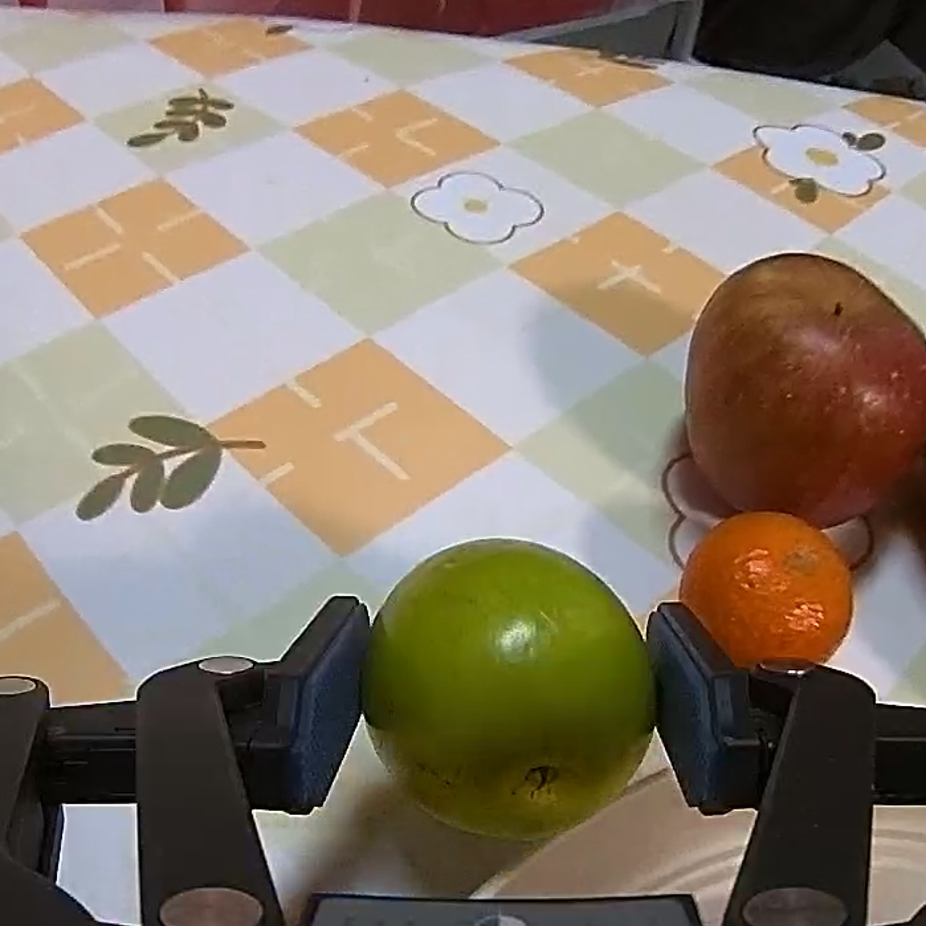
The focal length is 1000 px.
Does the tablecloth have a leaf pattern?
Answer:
Yes, it does.
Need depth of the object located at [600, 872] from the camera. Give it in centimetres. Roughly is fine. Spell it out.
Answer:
fifteen centimetres
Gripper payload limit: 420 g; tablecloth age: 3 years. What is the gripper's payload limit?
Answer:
The gripper's payload limit is 420 g.
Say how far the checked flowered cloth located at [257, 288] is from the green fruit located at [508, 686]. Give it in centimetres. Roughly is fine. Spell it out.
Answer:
eighteen centimetres
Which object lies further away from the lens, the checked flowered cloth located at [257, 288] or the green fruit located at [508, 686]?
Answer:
the checked flowered cloth
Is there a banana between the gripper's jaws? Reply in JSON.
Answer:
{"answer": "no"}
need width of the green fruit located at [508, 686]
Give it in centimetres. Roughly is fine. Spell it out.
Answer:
four centimetres
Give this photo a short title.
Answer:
Gripper Holding a Green Fruit
